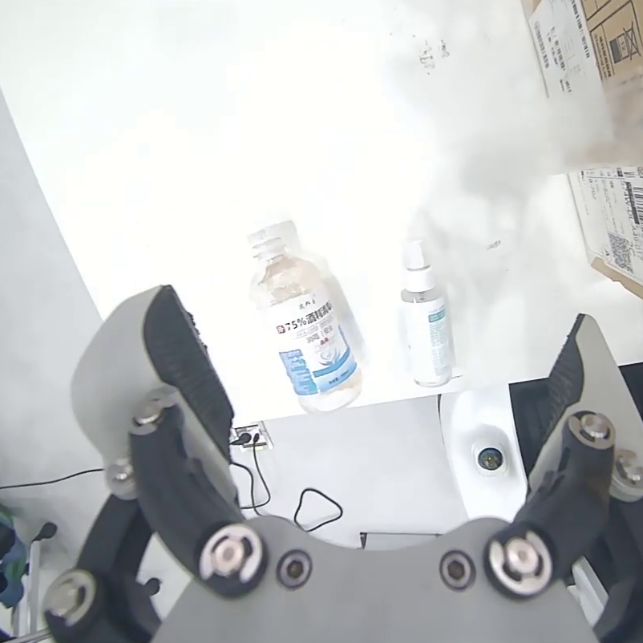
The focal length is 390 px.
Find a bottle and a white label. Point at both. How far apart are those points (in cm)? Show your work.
Bottle: pixel (288, 291), depth ≈ 33.3 cm
White label: pixel (317, 356), depth ≈ 34.2 cm
Offset across the image ≈ 6.2 cm
Depth offset = 34.2 - 33.3 = 0.9 cm
Distance = √(offset across the image² + depth offset²) = √(6.2² + 0.9²) = 6.3 cm
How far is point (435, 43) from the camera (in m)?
0.301
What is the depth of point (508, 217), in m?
0.342
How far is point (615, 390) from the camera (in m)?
0.097
